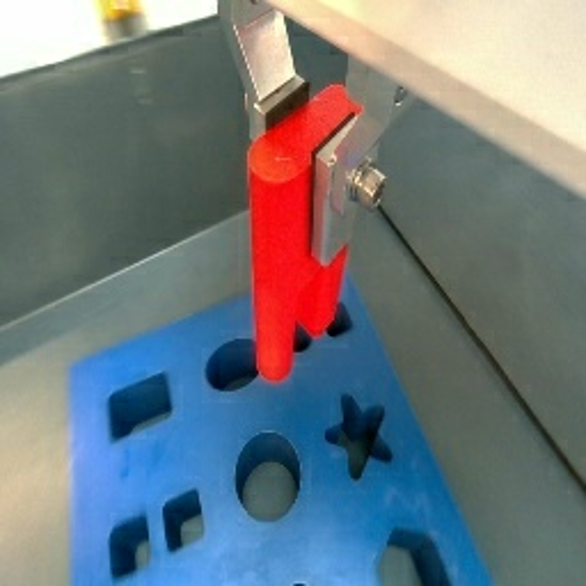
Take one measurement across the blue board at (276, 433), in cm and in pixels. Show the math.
Physical size ~ 23.9 cm
Opposite edges: (72, 433), (420, 433)
Size in pixels = 420 - 72 = 348 px
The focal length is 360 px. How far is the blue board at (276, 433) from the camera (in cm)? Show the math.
Depth = focal length * physical size / size in pixels = 360 * 23.9 / 348 = 24.7 cm
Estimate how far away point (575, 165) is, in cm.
5.8
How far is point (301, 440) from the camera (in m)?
0.243
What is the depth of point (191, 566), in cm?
20.8
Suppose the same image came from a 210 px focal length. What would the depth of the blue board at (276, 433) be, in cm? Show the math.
Depth = focal length * physical size / size in pixels = 210 * 23.9 / 348 = 14.4 cm
